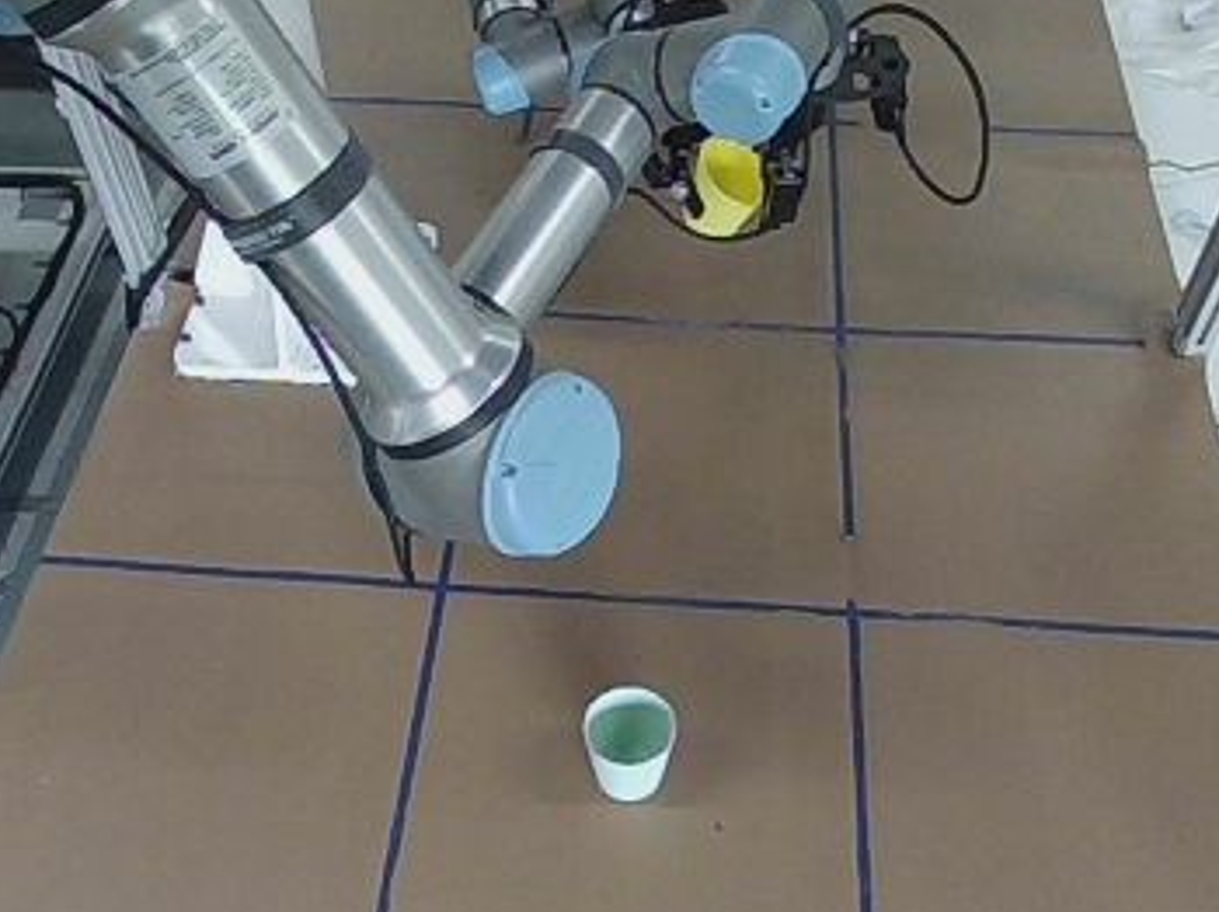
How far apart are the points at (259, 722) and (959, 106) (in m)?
1.24
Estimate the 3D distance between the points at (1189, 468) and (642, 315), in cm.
61.5
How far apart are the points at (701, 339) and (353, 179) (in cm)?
80.5
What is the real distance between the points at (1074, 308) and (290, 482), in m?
0.91
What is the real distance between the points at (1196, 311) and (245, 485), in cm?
102.9
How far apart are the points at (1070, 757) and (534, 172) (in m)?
0.68
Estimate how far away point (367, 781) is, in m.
1.13
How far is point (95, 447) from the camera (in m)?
1.35
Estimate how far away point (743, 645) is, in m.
1.22
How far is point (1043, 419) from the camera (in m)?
1.39
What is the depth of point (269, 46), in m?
0.65
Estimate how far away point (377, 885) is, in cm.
107.6
